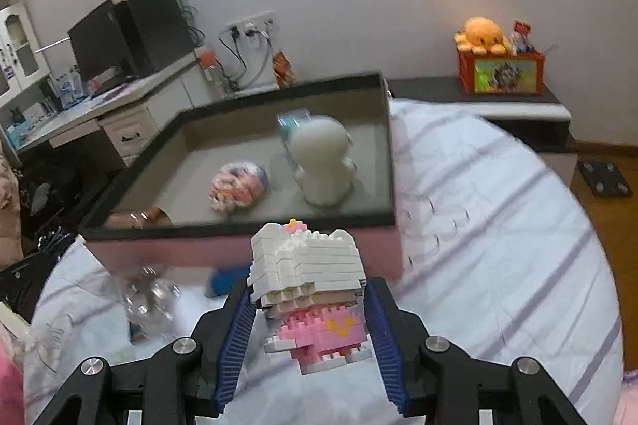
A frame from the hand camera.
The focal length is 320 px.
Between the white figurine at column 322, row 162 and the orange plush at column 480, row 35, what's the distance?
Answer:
about 1.023 m
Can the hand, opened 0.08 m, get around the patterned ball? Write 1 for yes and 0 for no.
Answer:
1
